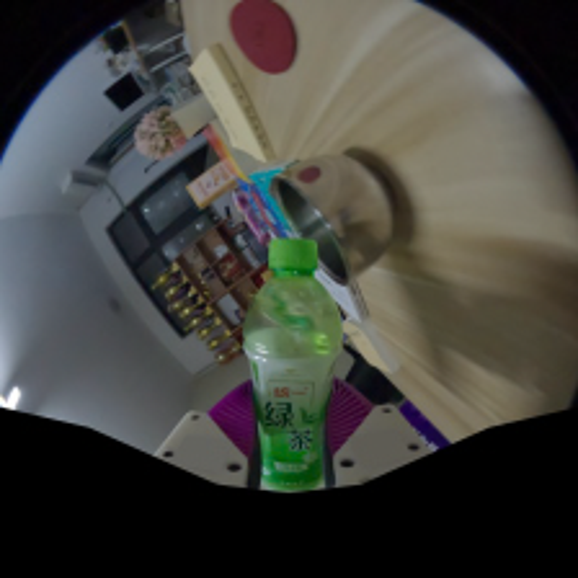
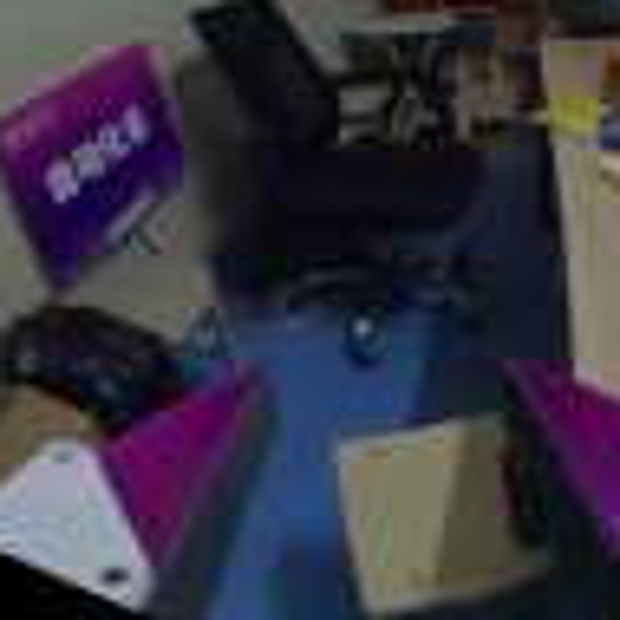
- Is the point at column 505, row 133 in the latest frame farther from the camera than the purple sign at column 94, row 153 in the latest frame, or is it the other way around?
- The point at column 505, row 133 in the latest frame
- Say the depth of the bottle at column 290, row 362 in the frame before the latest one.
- 0.10 m
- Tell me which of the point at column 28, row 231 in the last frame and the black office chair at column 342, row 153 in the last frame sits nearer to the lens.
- The point at column 28, row 231 in the last frame
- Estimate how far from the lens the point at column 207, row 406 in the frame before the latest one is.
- 2.56 m
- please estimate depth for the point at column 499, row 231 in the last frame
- 2.07 m
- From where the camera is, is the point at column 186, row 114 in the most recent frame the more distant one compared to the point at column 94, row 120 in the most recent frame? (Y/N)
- Y
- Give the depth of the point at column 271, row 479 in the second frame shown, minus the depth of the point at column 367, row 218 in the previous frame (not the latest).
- 1.20 m
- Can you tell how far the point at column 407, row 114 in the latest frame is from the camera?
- 2.52 m
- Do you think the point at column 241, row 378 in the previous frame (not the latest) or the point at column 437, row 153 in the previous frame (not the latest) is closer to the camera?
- The point at column 437, row 153 in the previous frame (not the latest)
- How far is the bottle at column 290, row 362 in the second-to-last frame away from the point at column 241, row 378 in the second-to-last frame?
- 3.01 m
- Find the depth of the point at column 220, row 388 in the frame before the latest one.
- 2.82 m
